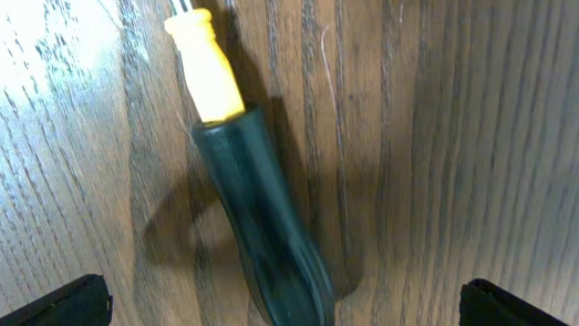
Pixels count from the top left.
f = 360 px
<question>How far off is the spot at pixel (550, 301) from whoever took this picture? Round it. Tell me briefly.</question>
<answer>The camera is 14 cm from the spot at pixel (550, 301).</answer>
<question>The spot at pixel (549, 278) and the spot at pixel (339, 23): which one is nearer to the camera? Tell me briefly.</question>
<answer>That would be the spot at pixel (339, 23).</answer>
<question>How far apart are the spot at pixel (369, 9) and the spot at pixel (549, 278) in real space, point to point? Round it. Tell me briefly.</question>
<answer>That's roughly 12 cm.</answer>
<question>The spot at pixel (369, 9) — depth? Round it. Tell me briefly.</question>
<answer>About 9 cm from the camera.</answer>
<question>is the spot at pixel (183, 170) further away than 17 cm from cam
True or false?</question>
<answer>False.</answer>
<question>please estimate depth for the spot at pixel (156, 128)
Round it. Tell me briefly.</question>
<answer>10 cm.</answer>
<question>How far into the scene is the spot at pixel (572, 242), counting from the camera? Round it. Tell me briefly.</question>
<answer>Maybe 13 cm.</answer>
<question>how far the spot at pixel (183, 170) from the spot at pixel (339, 23)
Round it. Tell me briefly.</question>
<answer>Estimated: 6 cm.</answer>
